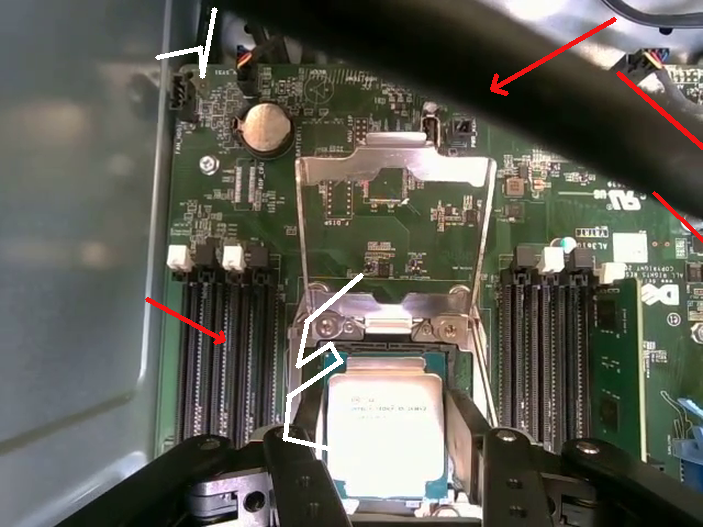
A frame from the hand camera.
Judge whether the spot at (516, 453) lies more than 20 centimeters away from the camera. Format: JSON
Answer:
{"result": false}
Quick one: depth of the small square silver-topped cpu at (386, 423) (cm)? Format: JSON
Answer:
{"result_cm": 15.3}
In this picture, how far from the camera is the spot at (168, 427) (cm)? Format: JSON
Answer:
{"result_cm": 16.7}
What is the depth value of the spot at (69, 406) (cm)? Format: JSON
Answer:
{"result_cm": 12.4}
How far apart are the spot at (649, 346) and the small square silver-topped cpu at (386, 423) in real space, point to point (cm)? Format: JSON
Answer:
{"result_cm": 10.6}
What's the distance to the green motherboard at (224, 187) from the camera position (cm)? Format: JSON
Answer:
{"result_cm": 17.6}
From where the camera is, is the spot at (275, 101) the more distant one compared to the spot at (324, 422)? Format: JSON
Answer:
{"result": true}
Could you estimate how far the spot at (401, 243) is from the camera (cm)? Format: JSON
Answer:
{"result_cm": 17.1}
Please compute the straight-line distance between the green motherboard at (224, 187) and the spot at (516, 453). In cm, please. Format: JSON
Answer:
{"result_cm": 14.0}
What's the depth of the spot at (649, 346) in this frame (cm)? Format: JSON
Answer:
{"result_cm": 16.5}
